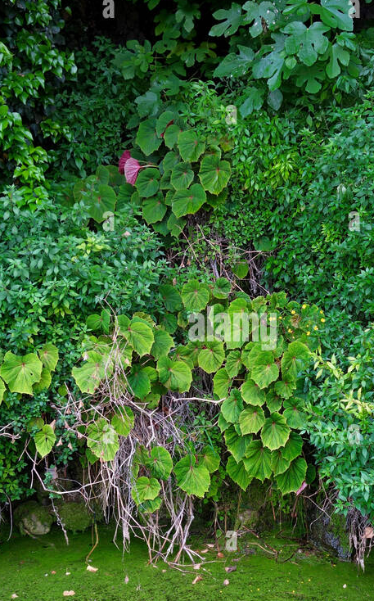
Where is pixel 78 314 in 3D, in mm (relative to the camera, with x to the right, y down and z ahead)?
(-467, 62, 3338)

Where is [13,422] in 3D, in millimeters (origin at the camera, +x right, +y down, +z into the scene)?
(-721, 512, 3180)

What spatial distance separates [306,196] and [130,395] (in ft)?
3.96

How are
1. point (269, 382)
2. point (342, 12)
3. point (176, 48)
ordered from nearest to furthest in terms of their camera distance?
point (269, 382), point (342, 12), point (176, 48)

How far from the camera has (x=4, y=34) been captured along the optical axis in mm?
3923

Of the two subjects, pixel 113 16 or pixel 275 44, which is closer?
pixel 275 44

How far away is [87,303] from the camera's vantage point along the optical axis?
3.32 m

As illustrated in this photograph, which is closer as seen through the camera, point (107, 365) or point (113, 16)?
point (107, 365)

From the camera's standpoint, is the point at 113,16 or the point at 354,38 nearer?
the point at 354,38

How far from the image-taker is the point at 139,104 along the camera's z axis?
431 centimetres

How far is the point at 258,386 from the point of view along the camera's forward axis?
318cm

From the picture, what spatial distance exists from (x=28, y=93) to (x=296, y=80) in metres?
1.31

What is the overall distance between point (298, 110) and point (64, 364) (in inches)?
67.4

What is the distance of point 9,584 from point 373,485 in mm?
1545

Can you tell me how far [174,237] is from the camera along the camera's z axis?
3.92 metres

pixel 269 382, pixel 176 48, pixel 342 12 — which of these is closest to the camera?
pixel 269 382

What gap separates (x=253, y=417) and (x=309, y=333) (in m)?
0.43

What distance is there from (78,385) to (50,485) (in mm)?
595

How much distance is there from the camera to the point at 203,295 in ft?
11.5

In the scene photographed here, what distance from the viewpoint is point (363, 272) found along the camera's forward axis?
10.3ft

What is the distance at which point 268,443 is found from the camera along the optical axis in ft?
10.2

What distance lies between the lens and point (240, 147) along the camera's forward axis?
377 cm

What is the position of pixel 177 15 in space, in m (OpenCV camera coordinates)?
(-0.05, -1.60, 4.47)
